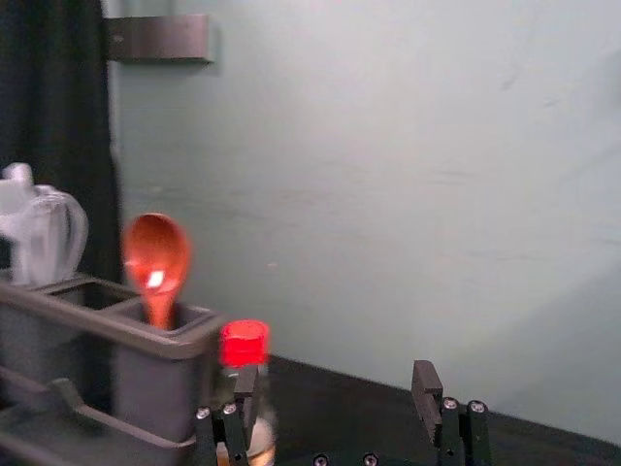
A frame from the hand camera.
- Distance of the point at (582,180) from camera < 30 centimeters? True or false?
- False
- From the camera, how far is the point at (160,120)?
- Roughly 89.4 centimeters.
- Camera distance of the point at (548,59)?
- Somewhere near 62.9 centimeters.
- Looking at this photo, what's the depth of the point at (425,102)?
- Close to 70.4 centimeters.
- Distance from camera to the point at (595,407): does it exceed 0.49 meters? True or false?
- True
